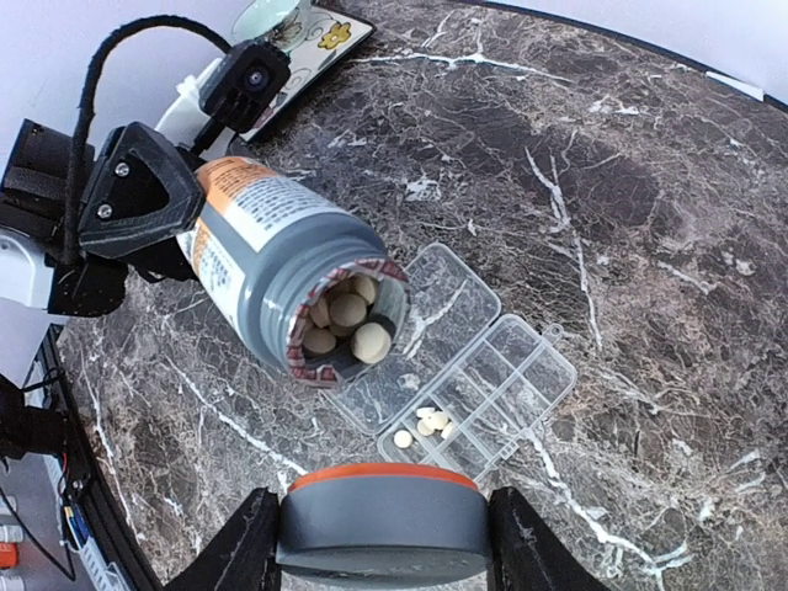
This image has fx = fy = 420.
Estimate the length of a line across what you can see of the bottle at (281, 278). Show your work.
Physical size ~ 4.9 cm
Endpoints: (244, 343), (328, 201)
Size in the image = sqrt((328 - 244)**2 + (343 - 201)**2) = 165 px
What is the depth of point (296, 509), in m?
0.081
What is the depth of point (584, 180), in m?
0.288
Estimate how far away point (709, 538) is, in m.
0.177
